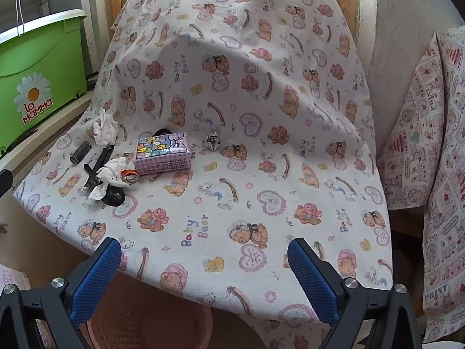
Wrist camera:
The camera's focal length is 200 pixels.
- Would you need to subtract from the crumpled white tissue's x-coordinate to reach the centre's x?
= no
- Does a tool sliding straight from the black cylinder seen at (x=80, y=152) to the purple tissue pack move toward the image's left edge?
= no
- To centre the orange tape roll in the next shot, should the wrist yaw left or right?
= left
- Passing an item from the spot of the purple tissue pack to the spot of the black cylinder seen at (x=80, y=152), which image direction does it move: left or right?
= left
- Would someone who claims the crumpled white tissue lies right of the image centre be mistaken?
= yes
